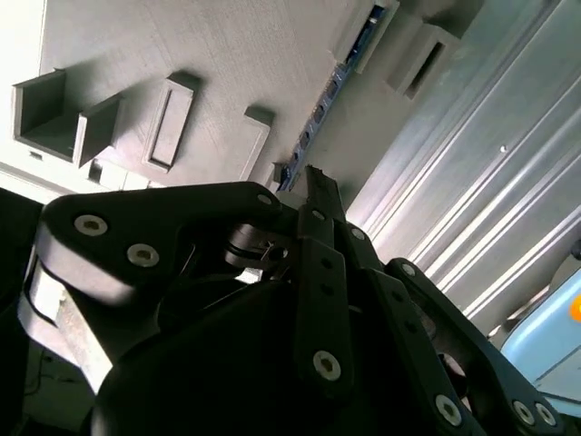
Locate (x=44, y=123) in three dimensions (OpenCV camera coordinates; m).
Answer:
(-0.143, -0.053, 0.208)

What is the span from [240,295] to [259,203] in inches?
1.46

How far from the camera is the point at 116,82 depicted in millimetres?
210

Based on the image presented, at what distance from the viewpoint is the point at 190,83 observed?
0.205m

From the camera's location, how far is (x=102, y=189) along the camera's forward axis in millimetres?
258

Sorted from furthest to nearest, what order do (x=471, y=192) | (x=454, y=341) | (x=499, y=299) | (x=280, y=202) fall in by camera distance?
(x=499, y=299)
(x=471, y=192)
(x=280, y=202)
(x=454, y=341)

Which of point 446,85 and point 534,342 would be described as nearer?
point 446,85

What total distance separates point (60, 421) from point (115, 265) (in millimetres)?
2376

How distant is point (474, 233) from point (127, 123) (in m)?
0.253

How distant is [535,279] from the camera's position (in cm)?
28.6

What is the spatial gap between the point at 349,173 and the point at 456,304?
0.524 feet

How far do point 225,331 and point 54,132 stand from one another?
0.649ft

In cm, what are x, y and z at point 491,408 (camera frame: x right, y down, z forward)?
(4.8, 4.6, 8.5)

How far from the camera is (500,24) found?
7.60 inches

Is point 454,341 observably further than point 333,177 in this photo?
No

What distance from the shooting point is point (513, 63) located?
8.01 inches

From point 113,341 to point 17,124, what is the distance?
0.585 feet

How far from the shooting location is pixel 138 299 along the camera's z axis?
0.231ft

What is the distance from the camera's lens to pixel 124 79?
0.685ft

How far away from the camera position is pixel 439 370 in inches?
3.01

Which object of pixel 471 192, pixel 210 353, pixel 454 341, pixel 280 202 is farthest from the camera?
pixel 471 192

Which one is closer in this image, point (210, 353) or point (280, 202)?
point (210, 353)

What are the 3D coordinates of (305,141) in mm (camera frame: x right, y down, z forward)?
(9, -43, 211)
